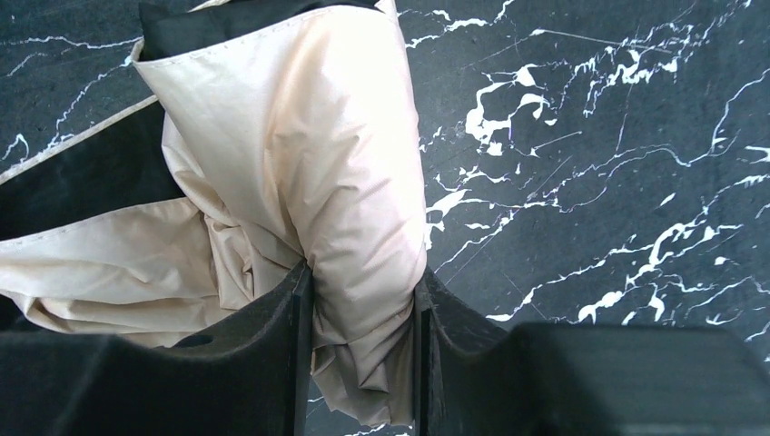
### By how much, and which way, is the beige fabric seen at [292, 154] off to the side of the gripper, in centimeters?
About 1.7 cm to the left.

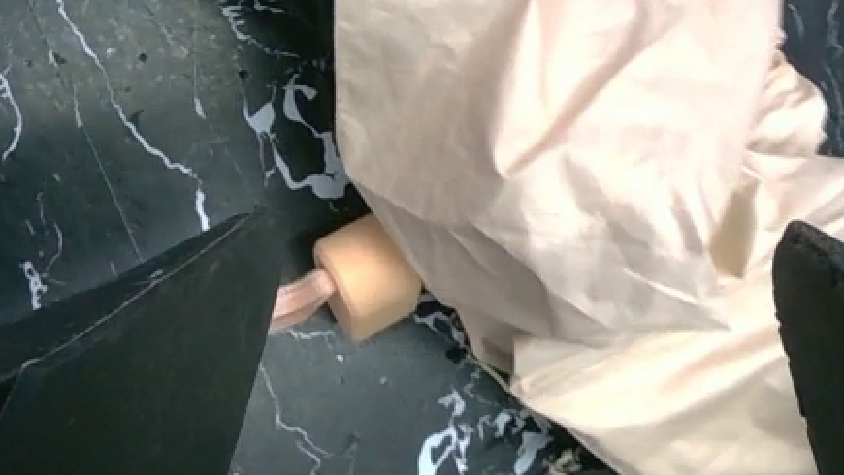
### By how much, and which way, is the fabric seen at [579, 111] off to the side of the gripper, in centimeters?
About 1.3 cm to the right.

